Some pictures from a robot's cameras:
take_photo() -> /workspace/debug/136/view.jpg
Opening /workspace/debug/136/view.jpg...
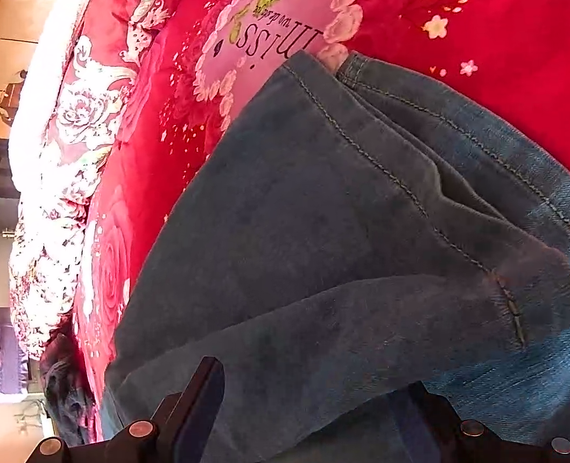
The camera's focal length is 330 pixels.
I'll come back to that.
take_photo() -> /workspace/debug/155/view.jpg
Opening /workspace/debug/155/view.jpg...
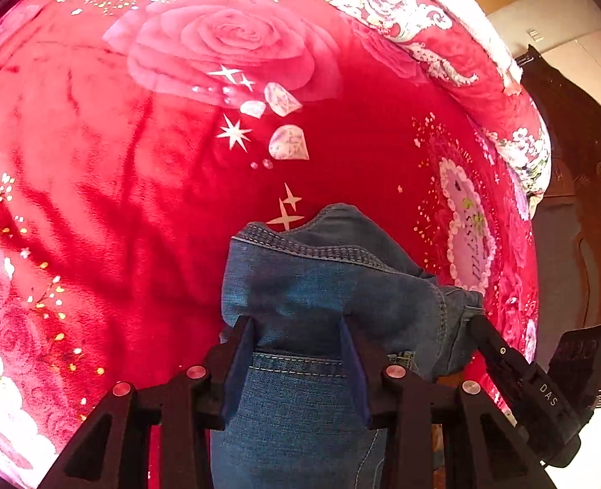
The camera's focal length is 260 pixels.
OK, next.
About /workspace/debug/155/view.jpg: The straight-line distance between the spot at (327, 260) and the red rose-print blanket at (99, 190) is 14 centimetres.
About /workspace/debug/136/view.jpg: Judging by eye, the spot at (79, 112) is 50 centimetres from the camera.
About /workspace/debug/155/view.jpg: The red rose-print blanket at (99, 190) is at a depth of 12 centimetres.
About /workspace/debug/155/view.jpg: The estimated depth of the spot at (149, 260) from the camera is 14 centimetres.
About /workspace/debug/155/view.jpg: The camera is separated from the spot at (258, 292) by 12 centimetres.
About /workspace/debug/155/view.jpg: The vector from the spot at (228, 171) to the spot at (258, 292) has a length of 8 centimetres.
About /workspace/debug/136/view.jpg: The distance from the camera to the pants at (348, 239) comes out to 14 centimetres.
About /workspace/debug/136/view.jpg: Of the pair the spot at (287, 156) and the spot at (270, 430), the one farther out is the spot at (287, 156).
